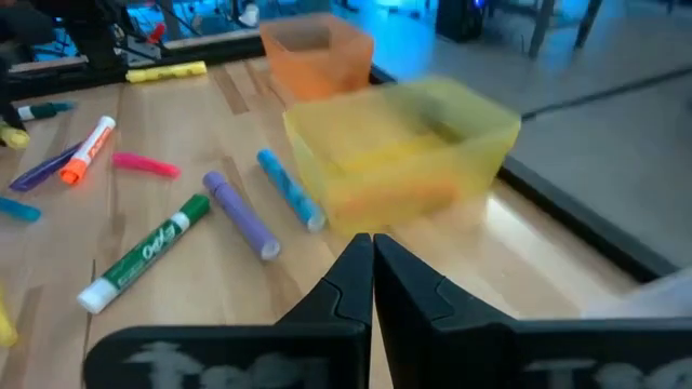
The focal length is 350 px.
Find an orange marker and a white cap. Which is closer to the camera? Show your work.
Orange marker: pixel (72, 171), depth ≈ 35.1 cm
White cap: pixel (100, 293), depth ≈ 23.9 cm
Compare the depths: 23.9 < 35.1
Answer: white cap
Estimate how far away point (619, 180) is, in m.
1.636
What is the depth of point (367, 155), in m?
0.385
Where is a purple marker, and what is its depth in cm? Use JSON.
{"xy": [265, 244], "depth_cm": 26.9}
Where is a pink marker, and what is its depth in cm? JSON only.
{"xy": [131, 161], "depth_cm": 37.5}
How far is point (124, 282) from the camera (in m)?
0.252
